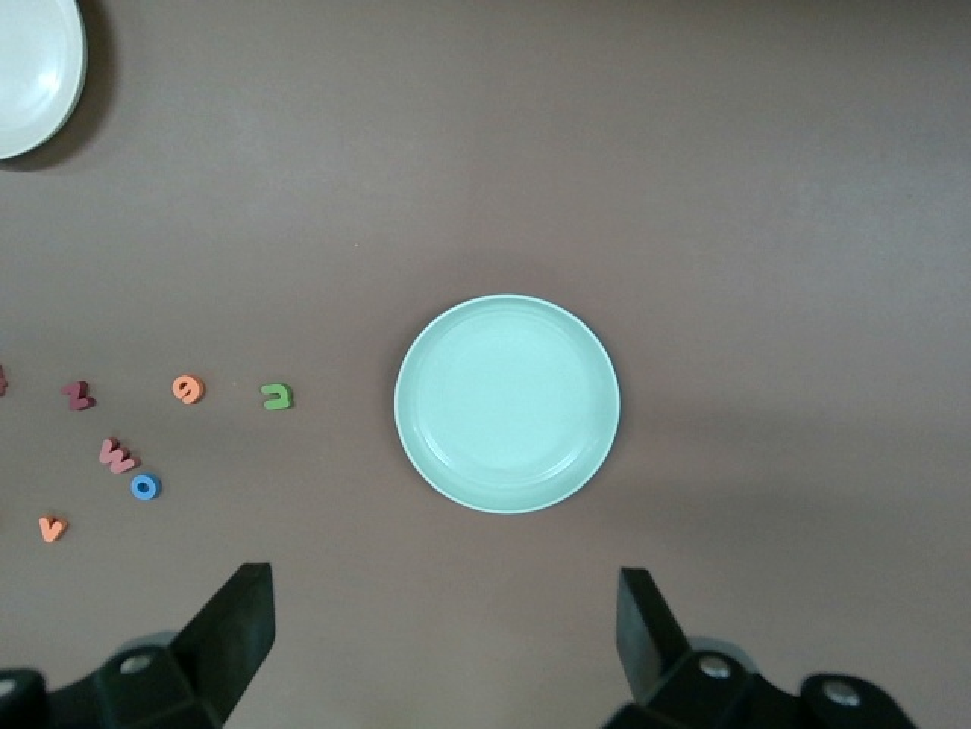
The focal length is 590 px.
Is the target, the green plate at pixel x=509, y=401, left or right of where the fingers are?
Right.
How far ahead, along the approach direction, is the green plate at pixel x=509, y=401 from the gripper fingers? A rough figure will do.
Roughly 0.37m.
